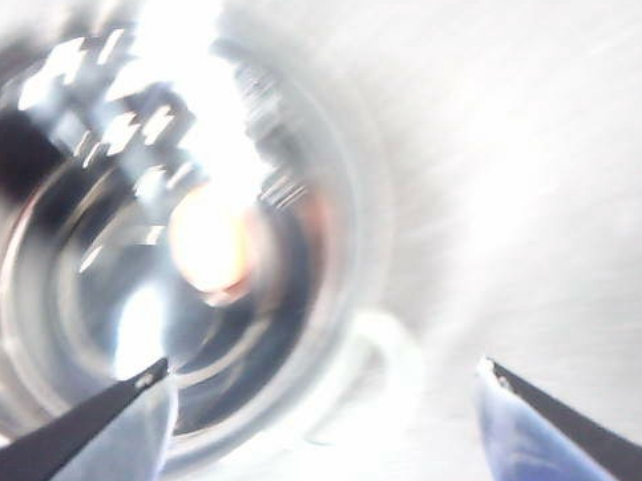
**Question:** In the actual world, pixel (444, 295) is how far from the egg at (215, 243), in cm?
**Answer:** 15.5 cm

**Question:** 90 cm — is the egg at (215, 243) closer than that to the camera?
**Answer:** yes

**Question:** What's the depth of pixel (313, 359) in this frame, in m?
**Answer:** 0.266 m

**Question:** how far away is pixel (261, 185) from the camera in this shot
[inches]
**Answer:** 14.1 in

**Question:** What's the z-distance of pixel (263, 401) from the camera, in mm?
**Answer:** 264 mm

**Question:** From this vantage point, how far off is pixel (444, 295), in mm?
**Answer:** 399 mm

